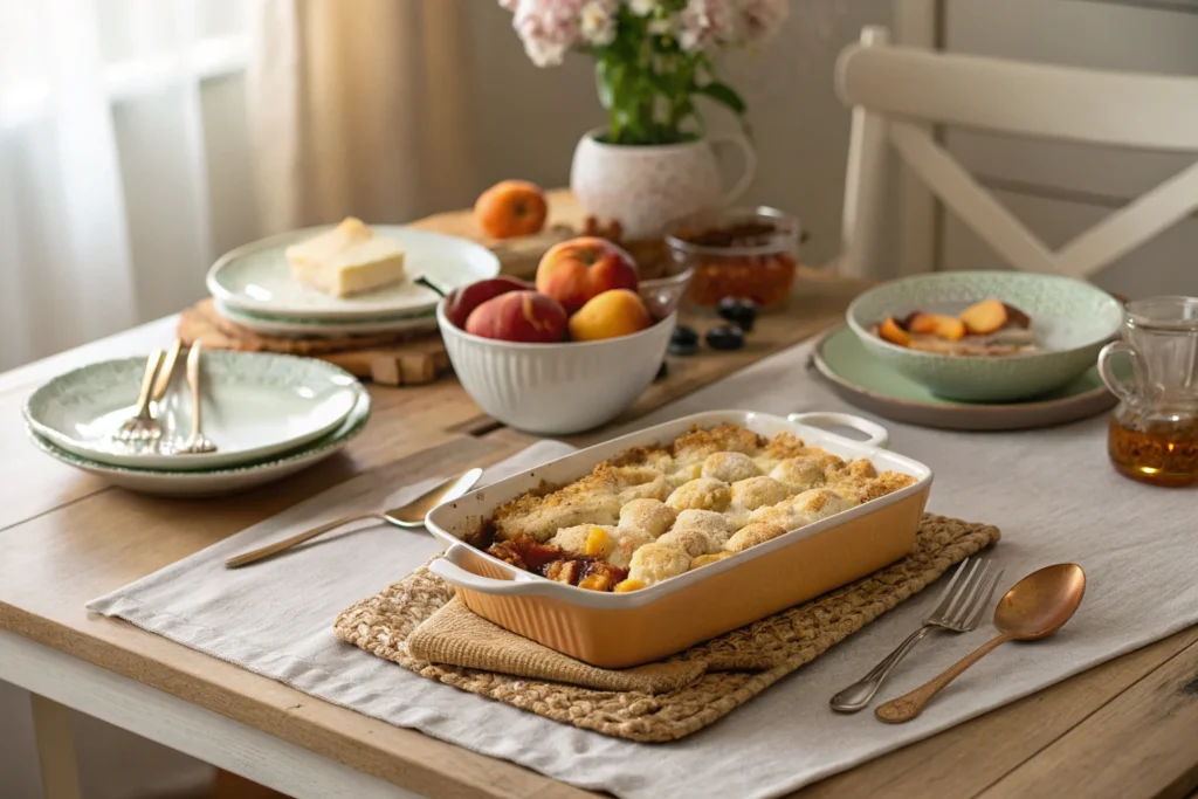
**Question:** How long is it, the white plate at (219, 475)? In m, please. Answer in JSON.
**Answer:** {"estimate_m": 0.23}

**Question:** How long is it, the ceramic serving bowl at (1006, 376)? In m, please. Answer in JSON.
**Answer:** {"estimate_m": 0.21}

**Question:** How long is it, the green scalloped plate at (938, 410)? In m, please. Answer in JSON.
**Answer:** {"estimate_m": 0.23}

